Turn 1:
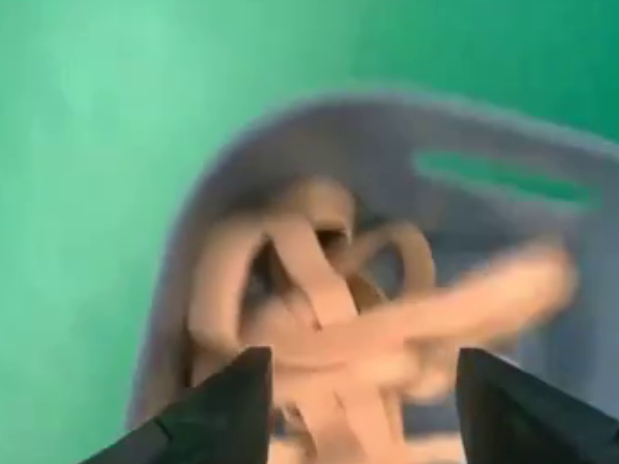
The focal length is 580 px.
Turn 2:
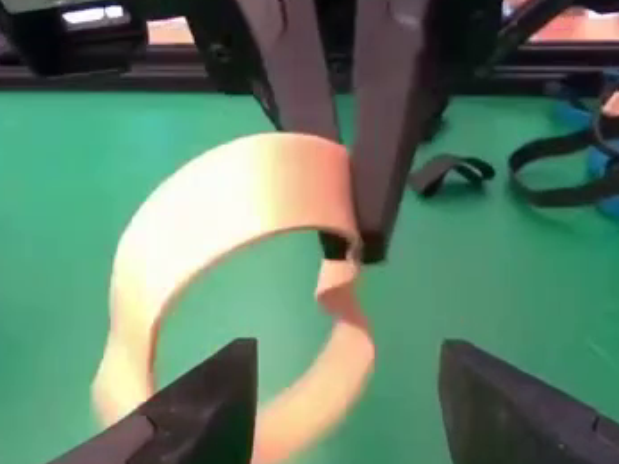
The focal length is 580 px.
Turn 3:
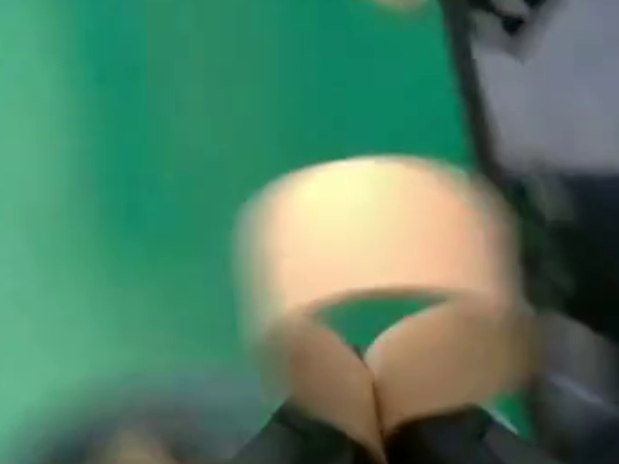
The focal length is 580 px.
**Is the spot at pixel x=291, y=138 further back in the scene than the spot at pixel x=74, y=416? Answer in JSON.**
{"answer": true}

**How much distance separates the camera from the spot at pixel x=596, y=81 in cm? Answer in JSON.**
{"answer_cm": 176.9}

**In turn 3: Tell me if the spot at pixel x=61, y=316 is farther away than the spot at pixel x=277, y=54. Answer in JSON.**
{"answer": false}

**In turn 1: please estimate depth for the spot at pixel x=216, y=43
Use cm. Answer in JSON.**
{"answer_cm": 24.9}

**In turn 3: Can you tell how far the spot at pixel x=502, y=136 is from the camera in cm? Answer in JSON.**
{"answer_cm": 46.5}

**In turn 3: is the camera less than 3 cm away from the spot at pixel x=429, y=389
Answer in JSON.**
{"answer": false}

